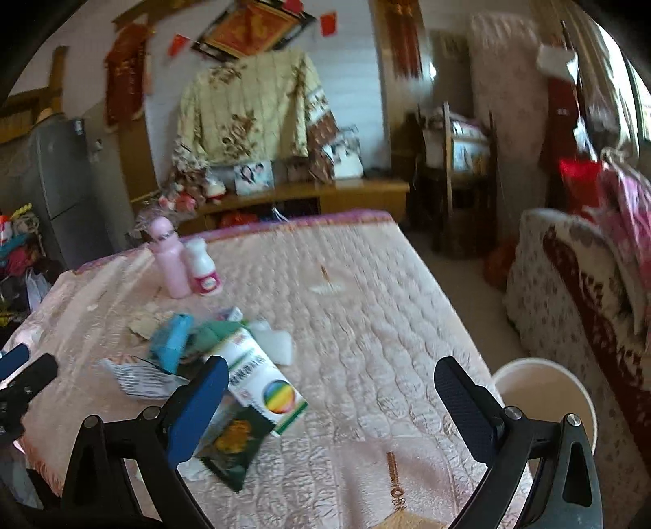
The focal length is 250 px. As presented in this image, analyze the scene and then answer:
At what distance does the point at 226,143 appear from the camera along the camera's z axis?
4.375ft

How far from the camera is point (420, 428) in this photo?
0.215 m

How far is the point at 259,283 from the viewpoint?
18.77 inches

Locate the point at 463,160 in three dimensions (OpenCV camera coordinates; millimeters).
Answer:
(760, -723, 1130)

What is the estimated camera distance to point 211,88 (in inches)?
42.57

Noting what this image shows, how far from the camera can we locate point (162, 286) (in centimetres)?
51.0

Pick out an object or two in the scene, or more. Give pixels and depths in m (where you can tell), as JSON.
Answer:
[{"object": "dark sachet", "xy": [231, 447], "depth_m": 0.175}, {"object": "upholstered chair", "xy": [577, 293]}, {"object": "white bin", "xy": [545, 394]}, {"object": "white medicine box", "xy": [265, 386], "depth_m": 0.219}]

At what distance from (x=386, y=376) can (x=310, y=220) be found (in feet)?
1.908

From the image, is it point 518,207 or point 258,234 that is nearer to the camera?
point 258,234

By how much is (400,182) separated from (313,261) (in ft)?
3.757

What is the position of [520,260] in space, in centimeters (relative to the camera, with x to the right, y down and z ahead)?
(73.0, -11.0, 74.7)

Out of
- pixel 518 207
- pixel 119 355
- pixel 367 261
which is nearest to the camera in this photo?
pixel 119 355

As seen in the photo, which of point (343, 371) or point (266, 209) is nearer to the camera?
point (343, 371)

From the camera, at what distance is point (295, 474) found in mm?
188

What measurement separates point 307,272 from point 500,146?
147.1 centimetres

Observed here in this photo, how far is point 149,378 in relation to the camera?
21.3cm

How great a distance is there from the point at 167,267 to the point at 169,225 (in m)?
0.081

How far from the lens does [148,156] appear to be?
1.344 meters
